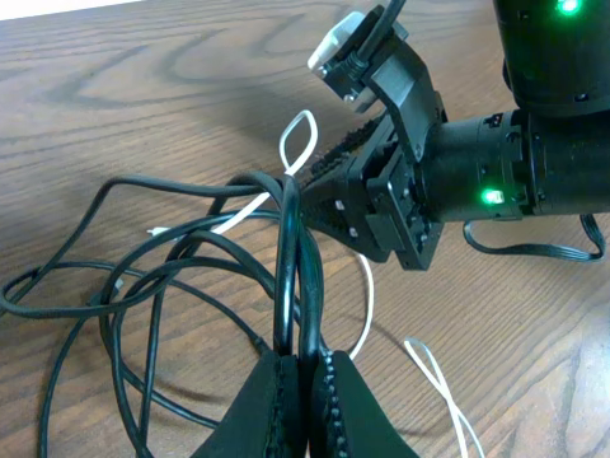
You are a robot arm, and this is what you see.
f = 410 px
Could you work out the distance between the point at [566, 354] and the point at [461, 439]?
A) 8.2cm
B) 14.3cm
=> B
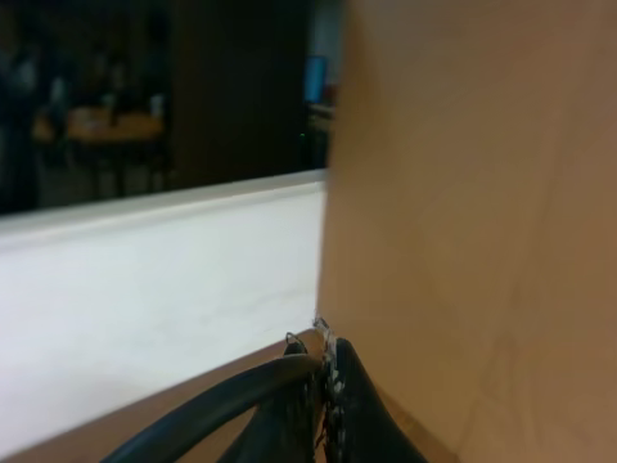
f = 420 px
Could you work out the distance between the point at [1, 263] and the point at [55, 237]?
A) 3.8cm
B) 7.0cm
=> B
